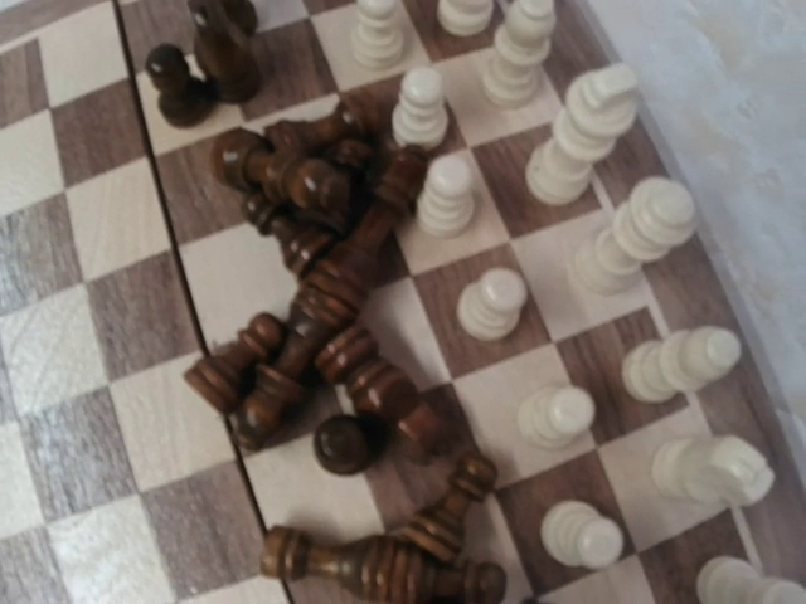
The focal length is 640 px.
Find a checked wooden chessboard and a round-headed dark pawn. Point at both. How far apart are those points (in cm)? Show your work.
Checked wooden chessboard: at (194, 500), depth ~ 15.9 cm
Round-headed dark pawn: at (348, 441), depth ~ 13.8 cm
Offset in the image plane ~ 4.7 cm
Depth offset = 15.9 - 13.8 = 2.1 cm
Total distance = sqrt(offset in the image plane**2 + depth offset**2) = sqrt(4.7**2 + 2.1**2) = 5.1 cm
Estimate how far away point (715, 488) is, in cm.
13.6
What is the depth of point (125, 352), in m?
0.17
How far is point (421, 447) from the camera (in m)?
0.15
